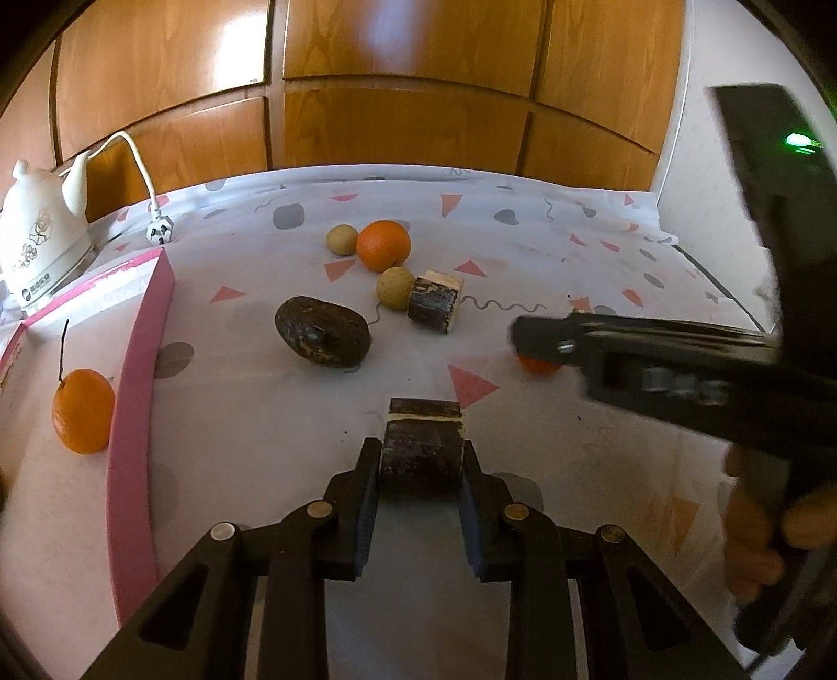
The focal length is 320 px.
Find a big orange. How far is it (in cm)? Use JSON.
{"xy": [385, 244], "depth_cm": 20.9}
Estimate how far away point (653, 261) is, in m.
0.346
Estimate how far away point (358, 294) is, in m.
0.204
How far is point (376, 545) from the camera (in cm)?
9.7
